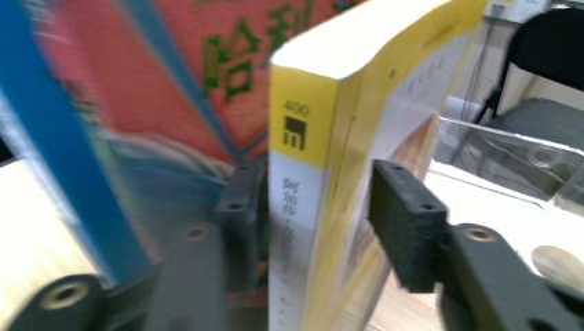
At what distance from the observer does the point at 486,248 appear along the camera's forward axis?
61 mm

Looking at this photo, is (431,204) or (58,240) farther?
(58,240)

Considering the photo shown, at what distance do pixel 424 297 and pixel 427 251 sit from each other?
0.22 m

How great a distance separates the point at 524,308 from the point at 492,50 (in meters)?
1.34

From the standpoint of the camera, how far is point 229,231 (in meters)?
0.07

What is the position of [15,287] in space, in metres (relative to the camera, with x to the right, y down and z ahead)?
(-0.228, 0.101, 0.247)

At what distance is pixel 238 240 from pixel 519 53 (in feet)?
2.94

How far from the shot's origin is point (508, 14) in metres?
1.02

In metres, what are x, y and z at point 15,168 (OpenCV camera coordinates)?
(-0.326, 0.005, 0.351)

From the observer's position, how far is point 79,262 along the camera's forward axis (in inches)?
10.41

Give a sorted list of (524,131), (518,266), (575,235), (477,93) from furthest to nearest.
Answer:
1. (477,93)
2. (524,131)
3. (575,235)
4. (518,266)

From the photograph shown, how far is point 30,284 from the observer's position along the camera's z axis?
0.817 ft

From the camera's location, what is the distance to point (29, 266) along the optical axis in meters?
0.26

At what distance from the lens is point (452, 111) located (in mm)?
1334

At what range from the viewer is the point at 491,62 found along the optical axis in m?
1.12

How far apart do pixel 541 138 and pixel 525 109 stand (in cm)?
15.2

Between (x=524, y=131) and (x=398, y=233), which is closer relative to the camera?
(x=398, y=233)
